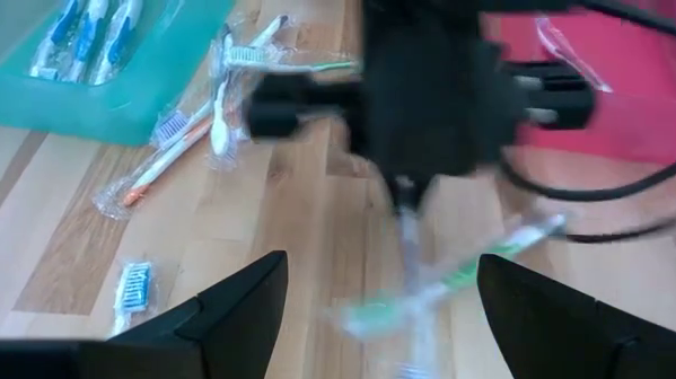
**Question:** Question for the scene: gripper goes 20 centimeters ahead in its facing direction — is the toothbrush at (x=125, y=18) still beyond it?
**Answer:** yes

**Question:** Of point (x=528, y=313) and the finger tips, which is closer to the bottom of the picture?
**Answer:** point (x=528, y=313)

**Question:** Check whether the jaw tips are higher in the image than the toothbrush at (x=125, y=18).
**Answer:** no

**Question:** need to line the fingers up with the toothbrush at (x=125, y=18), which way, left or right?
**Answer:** left

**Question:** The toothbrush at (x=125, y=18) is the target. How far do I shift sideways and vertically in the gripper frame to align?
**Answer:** left 22.1 centimeters and up 9.9 centimeters

